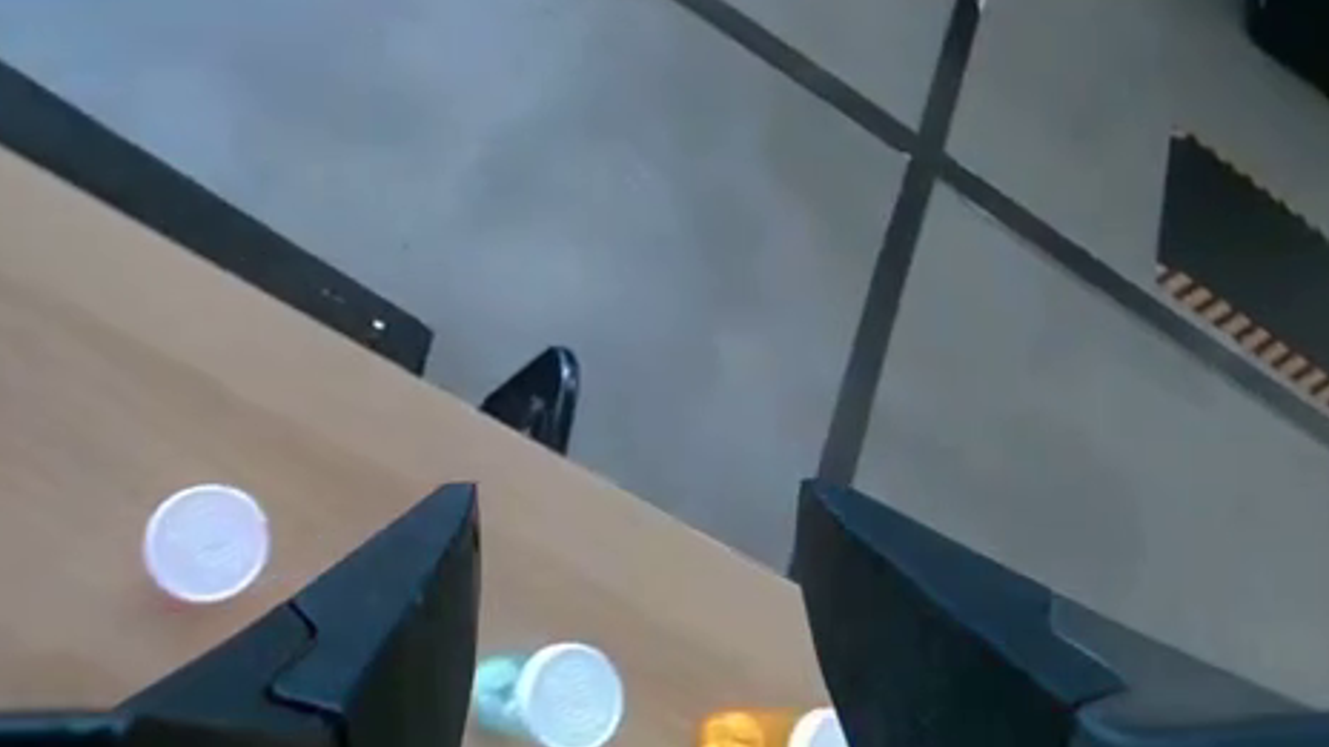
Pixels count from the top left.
Query: Pushing it toward the image centre, which direction does the white cap near (x=207, y=528) go: left or right? Answer in JSON.
Result: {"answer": "right"}
Query: With col = int(2 * x / width), which index would the white cap near (x=207, y=528) get, column 1 or column 0? Answer in JSON.
Result: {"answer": "column 0"}
